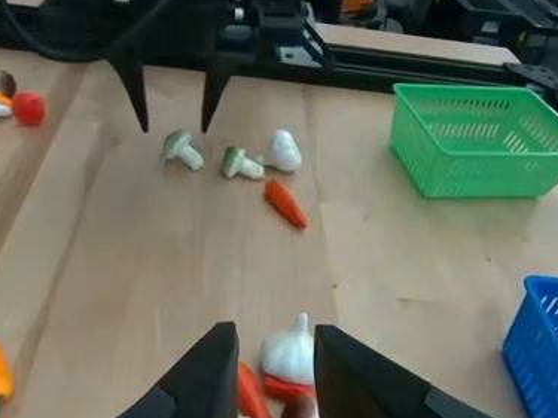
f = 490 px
1. Tell me how the hand must move, in its own frame, to be at the garlic at [290, 350]. (Unit: millimeters)
Right 24 millimeters, then down 89 millimeters, then forward 147 millimeters.
